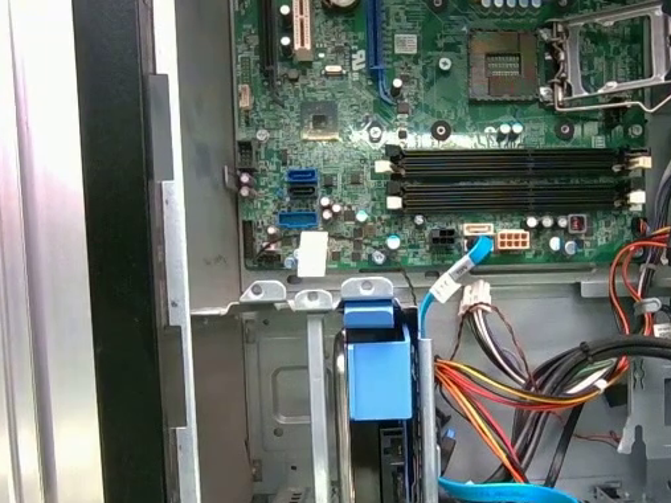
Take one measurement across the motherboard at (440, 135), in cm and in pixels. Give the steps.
Physical span ≈ 24.3 cm
Opposite edges: (237, 135), (645, 135)
Span in the image = 645 - 237 = 408 px
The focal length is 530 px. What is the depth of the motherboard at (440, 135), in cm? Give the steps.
Distance = focal length · physical span / span in the image = 530 · 24.3 / 408 = 31.6 cm
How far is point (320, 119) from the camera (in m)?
0.30
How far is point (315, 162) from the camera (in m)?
0.31
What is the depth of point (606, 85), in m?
0.30
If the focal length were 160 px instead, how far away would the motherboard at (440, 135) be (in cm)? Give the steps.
Distance = focal length · physical span / span in the image = 160 · 24.3 / 408 = 9.5 cm
